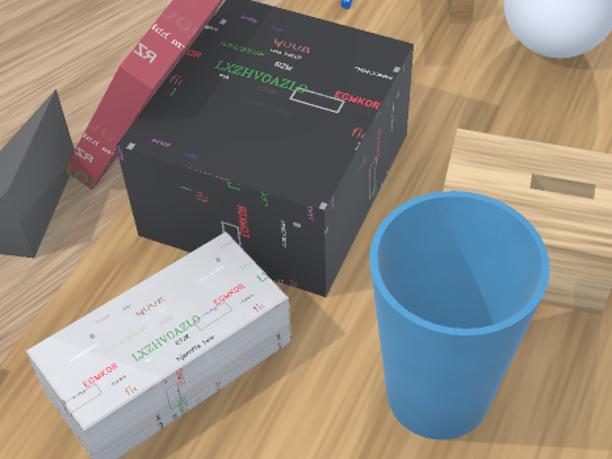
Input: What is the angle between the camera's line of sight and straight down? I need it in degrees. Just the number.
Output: 39
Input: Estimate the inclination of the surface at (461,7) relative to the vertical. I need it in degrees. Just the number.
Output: 0
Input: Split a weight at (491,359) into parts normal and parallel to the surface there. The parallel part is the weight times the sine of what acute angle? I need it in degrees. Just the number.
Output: 84
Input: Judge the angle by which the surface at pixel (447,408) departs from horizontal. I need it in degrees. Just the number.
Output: 84
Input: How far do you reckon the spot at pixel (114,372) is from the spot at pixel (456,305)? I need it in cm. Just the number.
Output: 15.5
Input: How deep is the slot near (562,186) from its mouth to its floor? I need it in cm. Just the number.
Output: 1.1
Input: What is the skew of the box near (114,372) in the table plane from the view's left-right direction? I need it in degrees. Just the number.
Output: 38
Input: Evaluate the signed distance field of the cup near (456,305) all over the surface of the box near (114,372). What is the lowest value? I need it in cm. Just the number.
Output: 4.7
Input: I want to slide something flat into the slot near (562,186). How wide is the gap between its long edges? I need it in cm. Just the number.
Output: 1.0
